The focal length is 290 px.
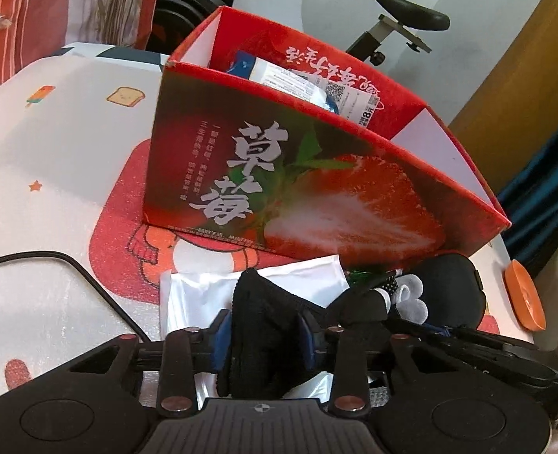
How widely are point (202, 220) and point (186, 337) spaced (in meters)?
0.123

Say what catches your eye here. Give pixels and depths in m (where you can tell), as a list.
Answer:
- black glove (265, 328): 0.154 m
- red strawberry box (308, 187): 0.185 m
- black cable (51, 253)
- white plastic bag (198, 297): 0.186 m

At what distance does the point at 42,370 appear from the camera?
11.6 cm

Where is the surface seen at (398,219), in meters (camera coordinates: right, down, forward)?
(0.091, -0.007, 0.211)

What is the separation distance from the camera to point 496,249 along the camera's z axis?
1.623ft

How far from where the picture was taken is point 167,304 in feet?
0.564

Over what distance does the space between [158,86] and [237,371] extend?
358 mm

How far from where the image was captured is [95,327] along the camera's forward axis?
0.488 feet

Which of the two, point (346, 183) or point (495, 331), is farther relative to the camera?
point (495, 331)

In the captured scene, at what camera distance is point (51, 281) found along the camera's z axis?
15.0cm

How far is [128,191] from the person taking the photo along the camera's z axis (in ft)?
0.723

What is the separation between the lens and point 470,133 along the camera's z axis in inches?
25.95

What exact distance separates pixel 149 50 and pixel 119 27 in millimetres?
309

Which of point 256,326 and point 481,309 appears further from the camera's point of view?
point 481,309

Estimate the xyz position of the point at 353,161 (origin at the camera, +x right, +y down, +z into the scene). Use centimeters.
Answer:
(4.5, -3.9, 16.9)

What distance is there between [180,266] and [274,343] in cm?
9.2

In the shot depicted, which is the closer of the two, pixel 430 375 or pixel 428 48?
pixel 430 375

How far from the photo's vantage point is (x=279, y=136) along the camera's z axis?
156 mm
